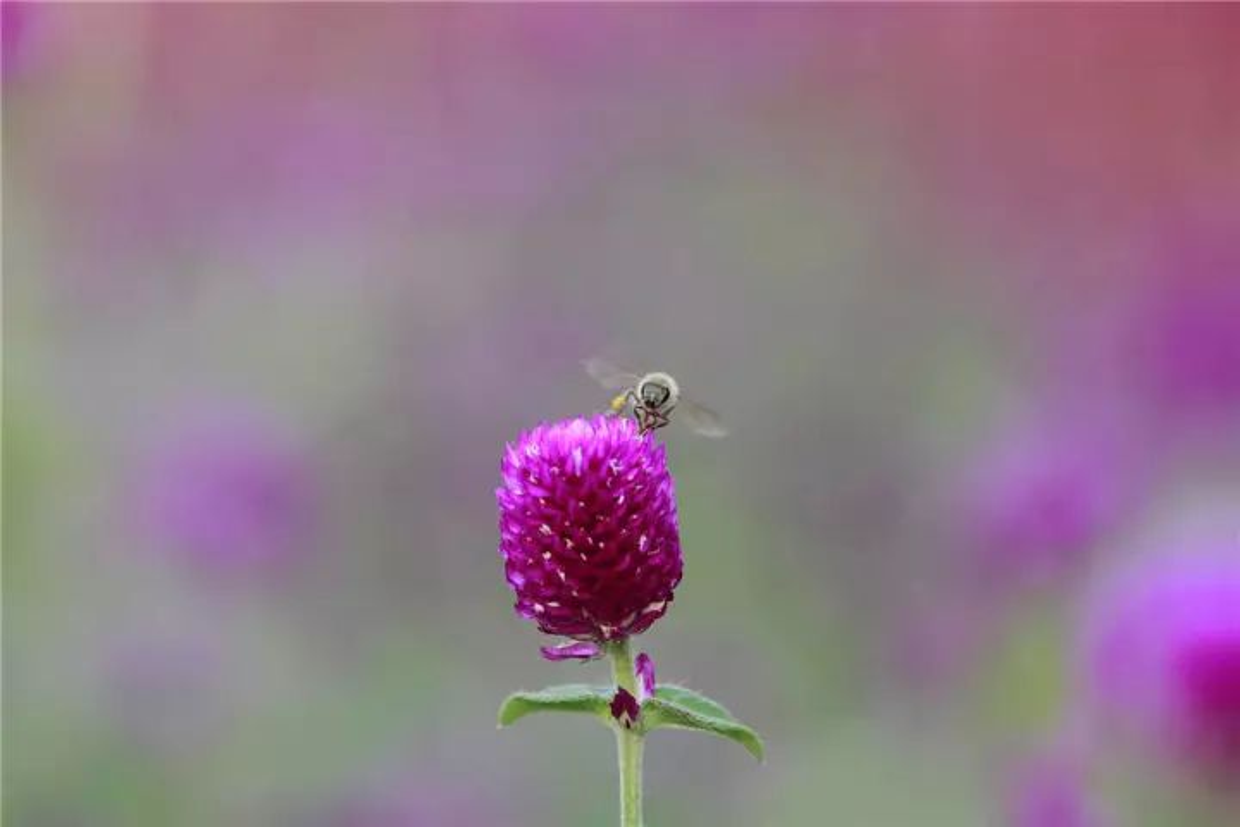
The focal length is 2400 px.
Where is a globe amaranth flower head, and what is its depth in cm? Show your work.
Pixel: (589, 531)
Opposite edges: (579, 419), (596, 653)
Size in pixels = √((596 - 579)² + (653 - 419)²) = 235 px
Actual size ≈ 2.7 cm
Distance = focal length · actual size / size in pixels = 2400 · 2.7 / 235 = 27.6 cm
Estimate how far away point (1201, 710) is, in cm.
33.4
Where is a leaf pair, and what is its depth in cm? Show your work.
Pixel: (651, 712)
Opposite edges: (507, 698), (755, 733)
Size in pixels = √((755 - 507)² + (733 - 698)²) = 250 px
Actual size ≈ 2.8 cm
Distance = focal length · actual size / size in pixels = 2400 · 2.8 / 250 = 26.9 cm
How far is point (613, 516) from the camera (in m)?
0.274
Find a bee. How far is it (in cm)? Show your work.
Pixel: (653, 398)
Opposite edges: (586, 369), (725, 433)
Size in pixels = √((725 - 586)² + (433 - 369)²) = 153 px
Actual size ≈ 2.1 cm
Distance = focal length · actual size / size in pixels = 2400 · 2.1 / 153 = 32.9 cm
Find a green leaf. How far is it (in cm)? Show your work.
Pixel: (696, 717)
Opposite edges: (646, 700), (762, 743)
Size in pixels = √((762 - 646)² + (743 - 700)²) = 124 px
Actual size ≈ 1.3 cm
Distance = focal length · actual size / size in pixels = 2400 · 1.3 / 124 = 25.2 cm
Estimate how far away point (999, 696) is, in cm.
42.2
